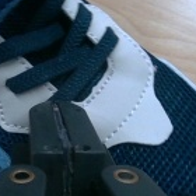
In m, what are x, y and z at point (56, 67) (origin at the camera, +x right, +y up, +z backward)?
(-0.018, 0.013, -0.133)

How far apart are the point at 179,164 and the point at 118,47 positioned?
61mm

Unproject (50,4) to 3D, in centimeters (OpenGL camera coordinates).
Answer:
(-2.1, 4.1, -13.5)

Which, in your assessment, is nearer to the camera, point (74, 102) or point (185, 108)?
point (74, 102)

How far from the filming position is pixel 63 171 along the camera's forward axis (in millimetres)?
78

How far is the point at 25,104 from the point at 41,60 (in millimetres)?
23

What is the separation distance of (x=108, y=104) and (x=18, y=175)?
0.186 ft

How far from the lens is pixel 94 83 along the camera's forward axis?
5.18 inches

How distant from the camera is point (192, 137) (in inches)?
5.19

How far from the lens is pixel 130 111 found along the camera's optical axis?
0.395 feet

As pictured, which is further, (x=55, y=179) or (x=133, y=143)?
(x=133, y=143)

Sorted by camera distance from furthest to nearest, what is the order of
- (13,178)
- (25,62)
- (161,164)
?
1. (25,62)
2. (161,164)
3. (13,178)

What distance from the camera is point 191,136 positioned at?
0.433 feet

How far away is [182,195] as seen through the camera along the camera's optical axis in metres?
0.101

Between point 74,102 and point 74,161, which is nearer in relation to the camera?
point 74,161

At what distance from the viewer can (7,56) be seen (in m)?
0.127

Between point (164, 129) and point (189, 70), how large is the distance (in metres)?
0.078

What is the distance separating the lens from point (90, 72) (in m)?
0.132

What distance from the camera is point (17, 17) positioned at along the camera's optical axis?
13.2 centimetres

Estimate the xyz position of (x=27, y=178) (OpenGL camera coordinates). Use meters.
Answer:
(-0.017, -0.019, -0.070)

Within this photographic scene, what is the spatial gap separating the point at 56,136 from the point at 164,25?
5.85 inches

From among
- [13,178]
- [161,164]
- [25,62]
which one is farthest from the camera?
[25,62]

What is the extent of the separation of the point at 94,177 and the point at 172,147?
0.134ft
